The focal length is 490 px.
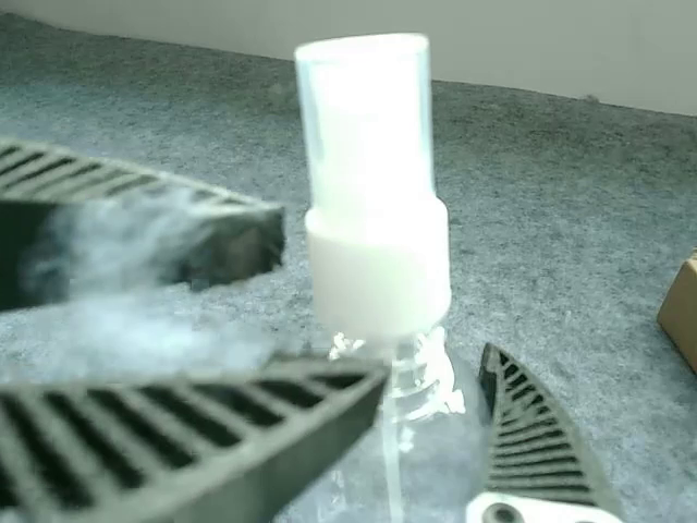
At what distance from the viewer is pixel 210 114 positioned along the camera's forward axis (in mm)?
412

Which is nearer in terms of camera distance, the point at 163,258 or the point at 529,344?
the point at 163,258

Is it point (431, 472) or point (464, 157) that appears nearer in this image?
point (431, 472)

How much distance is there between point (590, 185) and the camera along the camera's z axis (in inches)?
12.70

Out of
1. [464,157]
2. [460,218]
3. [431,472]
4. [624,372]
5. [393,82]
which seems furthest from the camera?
[464,157]

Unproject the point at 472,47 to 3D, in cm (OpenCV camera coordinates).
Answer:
(9.4, -18.1, 41.5)

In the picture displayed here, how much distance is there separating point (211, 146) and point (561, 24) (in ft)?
0.93

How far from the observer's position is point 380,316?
0.07 metres

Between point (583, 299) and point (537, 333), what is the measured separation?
0.118 ft

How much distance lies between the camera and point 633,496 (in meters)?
0.18

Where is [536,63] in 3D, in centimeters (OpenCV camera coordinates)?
(14.4, -16.3, 40.4)

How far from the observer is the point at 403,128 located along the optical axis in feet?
0.21

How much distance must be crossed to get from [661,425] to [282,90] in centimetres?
37.7

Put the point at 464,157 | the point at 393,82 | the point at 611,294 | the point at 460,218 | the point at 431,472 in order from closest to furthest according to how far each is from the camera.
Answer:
the point at 393,82, the point at 431,472, the point at 611,294, the point at 460,218, the point at 464,157

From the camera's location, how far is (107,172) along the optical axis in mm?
85

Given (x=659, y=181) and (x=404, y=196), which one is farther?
(x=659, y=181)

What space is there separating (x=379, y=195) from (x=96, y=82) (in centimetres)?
50.0

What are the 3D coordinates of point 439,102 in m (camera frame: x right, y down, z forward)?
(0.066, -0.133, 0.411)

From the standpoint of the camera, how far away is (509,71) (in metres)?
0.42

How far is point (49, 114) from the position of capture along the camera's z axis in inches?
16.68

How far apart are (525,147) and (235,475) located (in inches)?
13.82

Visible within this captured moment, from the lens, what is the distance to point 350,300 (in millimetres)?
74

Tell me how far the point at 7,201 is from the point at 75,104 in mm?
433
